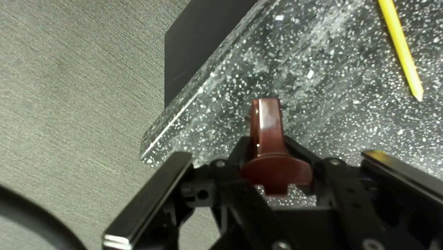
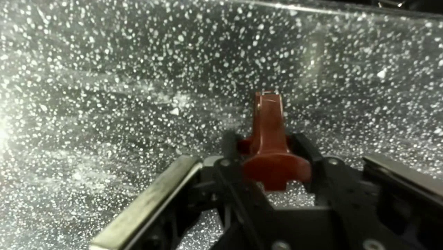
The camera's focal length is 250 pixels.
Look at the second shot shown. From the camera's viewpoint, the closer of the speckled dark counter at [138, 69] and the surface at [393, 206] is the surface at [393, 206].
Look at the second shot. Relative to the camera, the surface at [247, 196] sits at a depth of 0.094 m.
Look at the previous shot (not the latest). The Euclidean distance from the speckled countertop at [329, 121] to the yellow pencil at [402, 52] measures 0.071 m.
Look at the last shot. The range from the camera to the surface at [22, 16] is 0.134 m.
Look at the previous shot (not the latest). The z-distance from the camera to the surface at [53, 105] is 0.998 m.
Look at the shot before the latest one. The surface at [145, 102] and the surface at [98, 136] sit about 0.256 m from each other.
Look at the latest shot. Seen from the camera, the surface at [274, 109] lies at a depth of 0.145 m.
